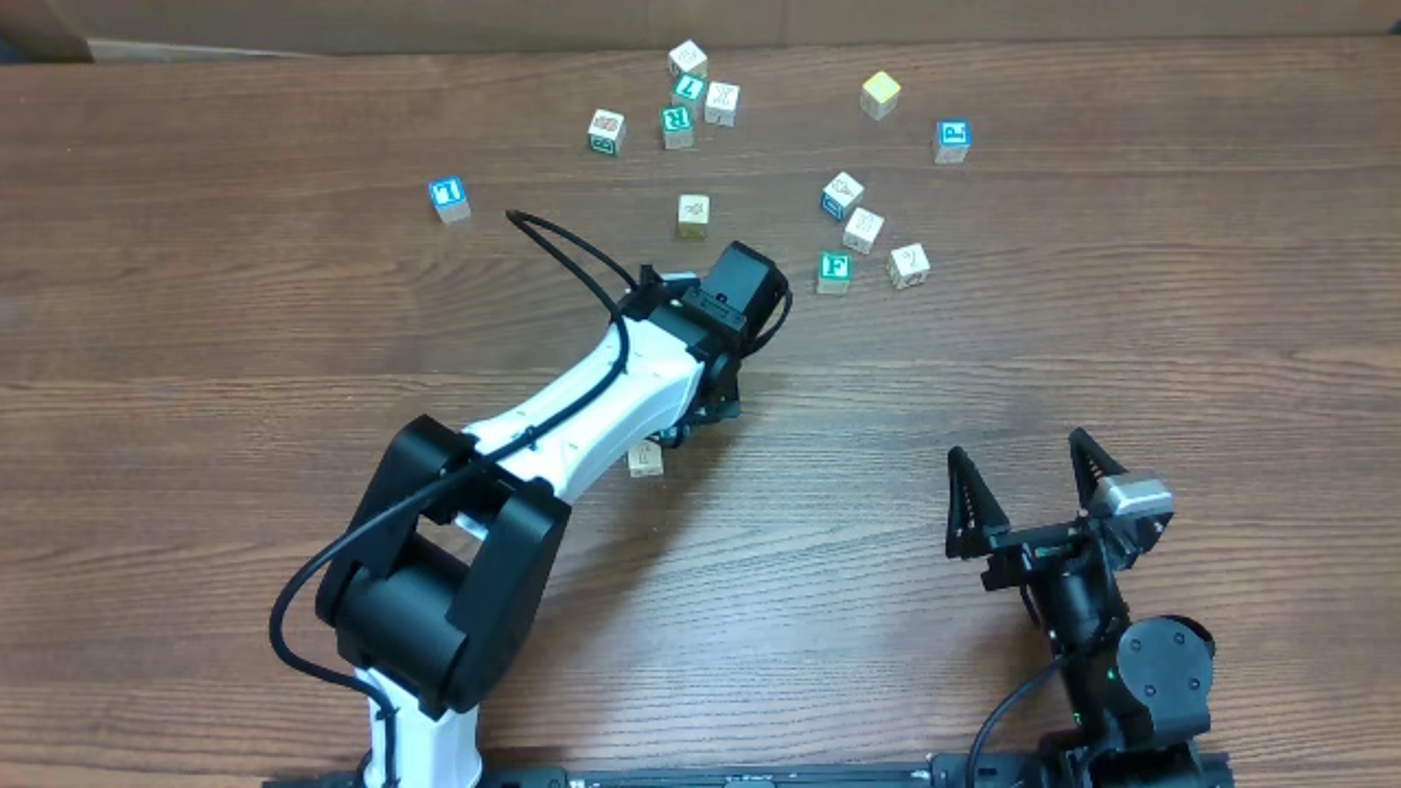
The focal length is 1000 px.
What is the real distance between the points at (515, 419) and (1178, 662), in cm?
41.3
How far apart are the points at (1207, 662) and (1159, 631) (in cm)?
3.1
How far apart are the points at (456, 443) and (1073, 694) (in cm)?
45.3
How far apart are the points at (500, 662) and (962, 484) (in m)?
0.379
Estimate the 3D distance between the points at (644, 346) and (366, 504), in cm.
19.6
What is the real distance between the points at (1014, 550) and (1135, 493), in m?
0.106
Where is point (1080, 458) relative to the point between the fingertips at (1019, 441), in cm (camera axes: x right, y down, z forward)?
4.9, 1.4, 0.8
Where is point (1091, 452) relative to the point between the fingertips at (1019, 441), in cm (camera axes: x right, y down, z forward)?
5.2, 0.8, -0.7
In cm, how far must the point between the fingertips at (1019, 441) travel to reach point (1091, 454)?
5.3
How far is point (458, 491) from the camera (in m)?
0.509
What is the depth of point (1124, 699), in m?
0.606
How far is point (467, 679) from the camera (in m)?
0.474
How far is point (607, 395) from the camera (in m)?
0.559
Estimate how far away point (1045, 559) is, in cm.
67.9
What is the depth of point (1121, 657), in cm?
59.4
